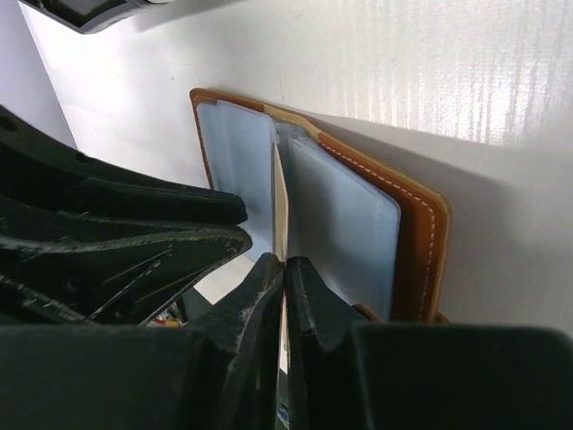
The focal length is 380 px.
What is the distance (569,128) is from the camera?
8.2cm

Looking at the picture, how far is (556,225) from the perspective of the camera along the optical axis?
3.60 inches

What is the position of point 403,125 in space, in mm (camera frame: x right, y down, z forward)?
(36, -27, 115)

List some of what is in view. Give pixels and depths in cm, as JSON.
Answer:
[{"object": "card", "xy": [278, 195], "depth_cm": 15.8}]

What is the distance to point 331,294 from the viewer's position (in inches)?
3.78

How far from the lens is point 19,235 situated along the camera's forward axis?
14.1 centimetres

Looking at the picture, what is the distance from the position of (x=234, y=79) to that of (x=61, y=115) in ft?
1.978

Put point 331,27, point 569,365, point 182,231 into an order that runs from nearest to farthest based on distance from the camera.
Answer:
point 569,365 → point 331,27 → point 182,231

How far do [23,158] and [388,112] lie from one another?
152 millimetres

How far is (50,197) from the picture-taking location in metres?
0.178

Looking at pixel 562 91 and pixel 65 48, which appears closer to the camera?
pixel 562 91

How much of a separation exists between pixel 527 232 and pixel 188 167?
8.69 inches

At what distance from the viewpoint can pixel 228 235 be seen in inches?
7.23

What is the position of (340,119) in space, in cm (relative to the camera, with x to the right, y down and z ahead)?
(1.9, -3.4, 13.5)

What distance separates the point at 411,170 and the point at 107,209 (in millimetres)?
144

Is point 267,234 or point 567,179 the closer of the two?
point 567,179

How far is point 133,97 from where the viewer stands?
0.995 ft

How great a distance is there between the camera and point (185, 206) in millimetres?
195
